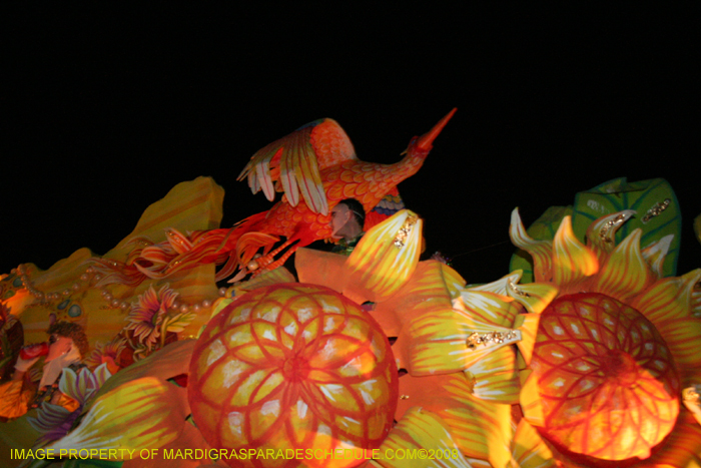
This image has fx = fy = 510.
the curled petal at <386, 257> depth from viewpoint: 3053 mm
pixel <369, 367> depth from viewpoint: 2816 mm
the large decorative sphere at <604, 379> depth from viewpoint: 3010 mm
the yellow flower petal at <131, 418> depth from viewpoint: 2713 mm
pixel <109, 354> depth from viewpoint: 4541 mm
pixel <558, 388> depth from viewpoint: 3023 mm
